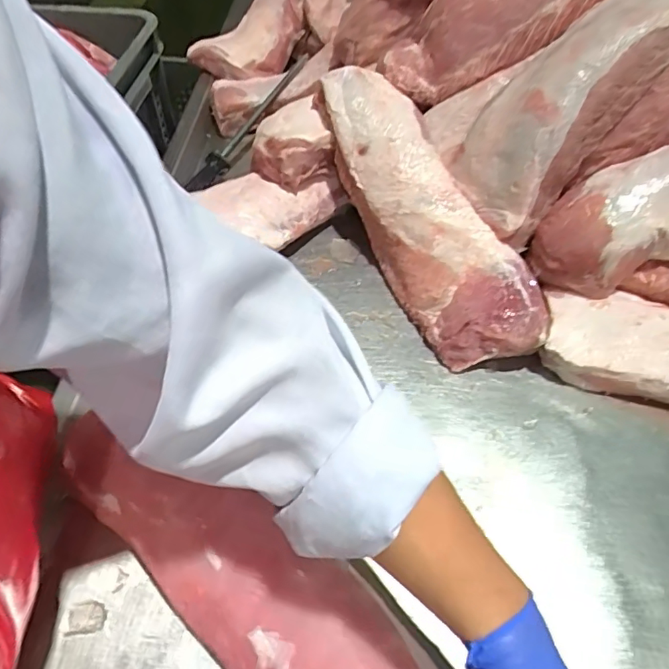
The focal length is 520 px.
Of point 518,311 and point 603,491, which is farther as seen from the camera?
point 518,311

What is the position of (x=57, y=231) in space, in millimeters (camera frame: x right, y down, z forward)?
(-109, -41, 204)

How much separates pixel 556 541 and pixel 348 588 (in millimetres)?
212

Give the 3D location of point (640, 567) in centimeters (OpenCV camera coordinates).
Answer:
(28.5, 21.7, 48.1)

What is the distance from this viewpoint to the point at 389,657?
1.275ft

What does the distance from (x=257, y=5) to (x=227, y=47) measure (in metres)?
0.153

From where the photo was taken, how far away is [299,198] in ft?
2.307

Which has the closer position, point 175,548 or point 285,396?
point 285,396

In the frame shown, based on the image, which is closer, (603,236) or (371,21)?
(603,236)

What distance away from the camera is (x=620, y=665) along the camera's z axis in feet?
1.416

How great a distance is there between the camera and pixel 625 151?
0.603 metres

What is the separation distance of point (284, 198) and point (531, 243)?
32.7 centimetres

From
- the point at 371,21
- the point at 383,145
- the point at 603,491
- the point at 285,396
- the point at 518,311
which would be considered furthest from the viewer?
the point at 371,21

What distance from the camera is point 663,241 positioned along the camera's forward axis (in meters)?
0.573

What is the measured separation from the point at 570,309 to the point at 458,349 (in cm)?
14.1

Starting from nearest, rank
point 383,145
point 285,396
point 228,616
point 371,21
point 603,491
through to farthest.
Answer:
point 285,396 < point 228,616 < point 603,491 < point 383,145 < point 371,21

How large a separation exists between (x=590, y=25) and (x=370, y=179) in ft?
0.991

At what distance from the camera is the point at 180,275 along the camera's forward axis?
0.771ft

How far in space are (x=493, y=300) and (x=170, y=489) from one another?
1.312 ft

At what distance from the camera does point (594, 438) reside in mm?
567

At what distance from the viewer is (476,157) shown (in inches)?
24.87

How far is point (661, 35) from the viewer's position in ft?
1.815

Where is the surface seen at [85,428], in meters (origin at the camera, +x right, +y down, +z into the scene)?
(-0.236, 0.089, 0.488)
